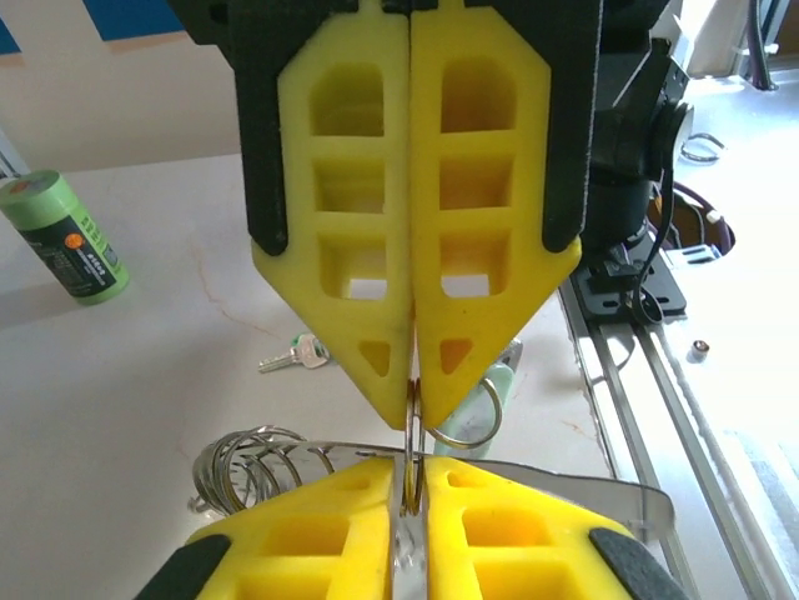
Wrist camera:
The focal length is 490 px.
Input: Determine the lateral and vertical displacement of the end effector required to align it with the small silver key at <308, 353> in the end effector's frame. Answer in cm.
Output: 6.9 centimetres to the left; 11.6 centimetres down
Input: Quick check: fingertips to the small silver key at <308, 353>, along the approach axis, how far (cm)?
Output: Roughly 23.2 centimetres
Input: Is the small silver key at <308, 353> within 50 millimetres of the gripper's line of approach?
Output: No
